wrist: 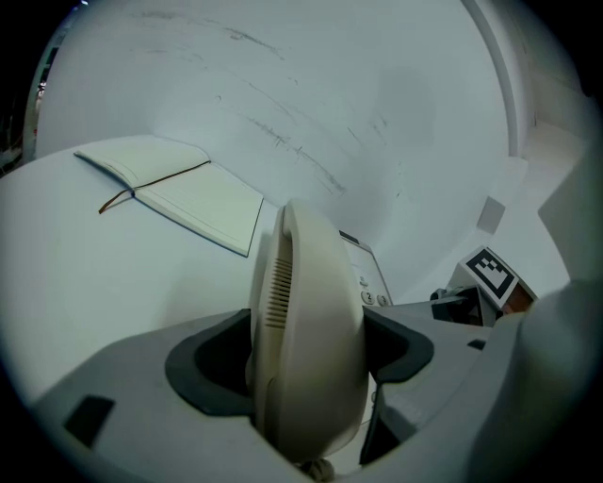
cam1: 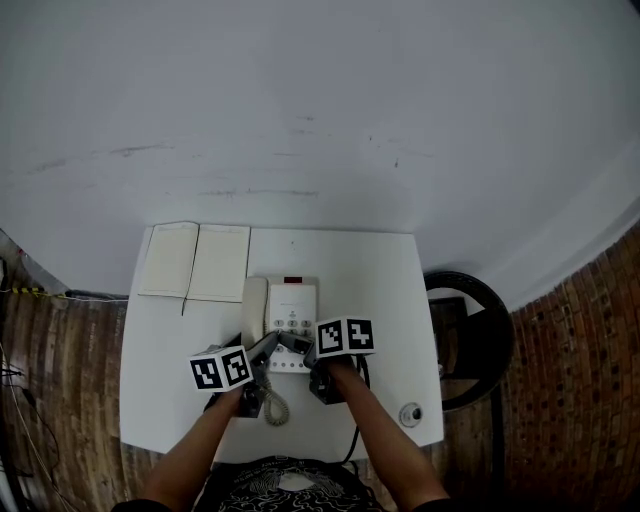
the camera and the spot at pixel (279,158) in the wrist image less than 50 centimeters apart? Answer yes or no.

Yes.

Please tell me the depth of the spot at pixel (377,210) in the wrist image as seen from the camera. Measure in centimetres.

41.7

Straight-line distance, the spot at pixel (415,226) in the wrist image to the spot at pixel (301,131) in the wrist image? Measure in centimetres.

53.8

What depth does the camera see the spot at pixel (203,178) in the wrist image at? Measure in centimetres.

20.2

